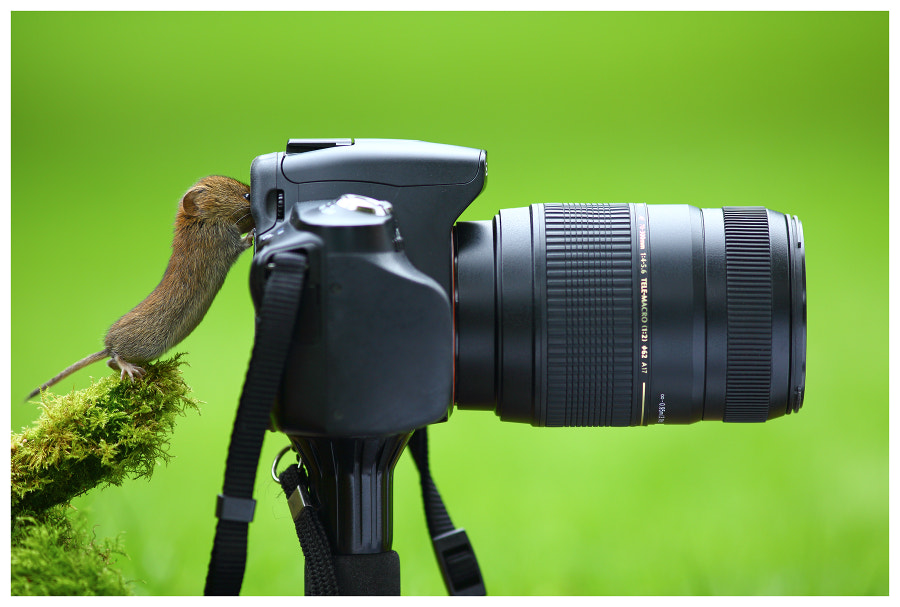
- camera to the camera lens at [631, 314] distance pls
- 16.8 inches.
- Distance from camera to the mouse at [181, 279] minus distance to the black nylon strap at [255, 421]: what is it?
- 2.5 inches.
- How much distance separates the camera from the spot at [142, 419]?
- 17.5 inches.
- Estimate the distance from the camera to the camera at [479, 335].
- 16.9 inches.
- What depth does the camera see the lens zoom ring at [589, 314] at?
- 16.8 inches.
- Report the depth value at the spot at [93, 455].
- 17.1 inches.
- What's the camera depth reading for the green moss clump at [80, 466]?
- 17.1 inches.
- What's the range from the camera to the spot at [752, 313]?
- 16.8 inches.
